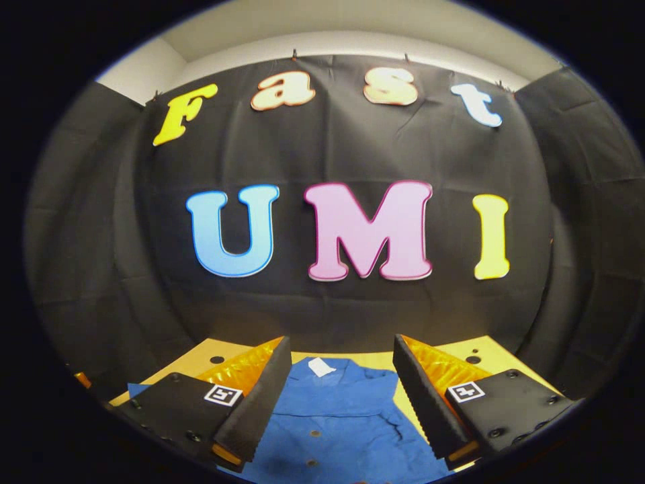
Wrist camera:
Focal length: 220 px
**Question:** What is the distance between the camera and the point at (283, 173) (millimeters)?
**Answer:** 605 millimeters

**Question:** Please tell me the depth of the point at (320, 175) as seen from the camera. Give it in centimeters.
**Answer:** 59.5 centimeters

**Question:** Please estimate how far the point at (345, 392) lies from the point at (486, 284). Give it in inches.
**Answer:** 22.7 inches

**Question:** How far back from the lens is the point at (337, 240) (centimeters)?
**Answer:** 59.3 centimeters

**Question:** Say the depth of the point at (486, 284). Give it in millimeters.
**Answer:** 548 millimeters

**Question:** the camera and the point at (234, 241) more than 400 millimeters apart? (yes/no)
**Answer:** Yes

